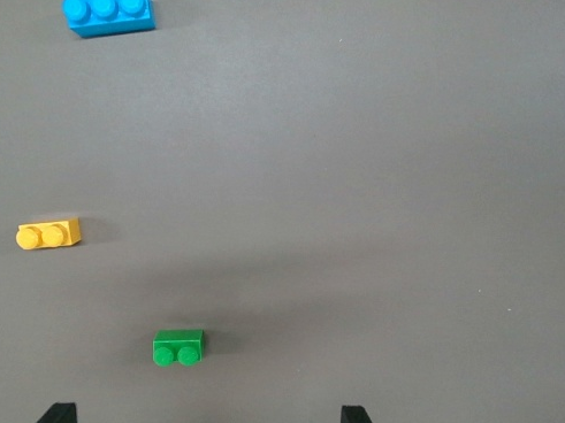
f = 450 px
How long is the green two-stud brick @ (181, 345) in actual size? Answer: About 6.3 cm
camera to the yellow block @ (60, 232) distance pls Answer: About 53.8 cm
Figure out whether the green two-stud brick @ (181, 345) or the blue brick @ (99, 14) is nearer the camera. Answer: The blue brick
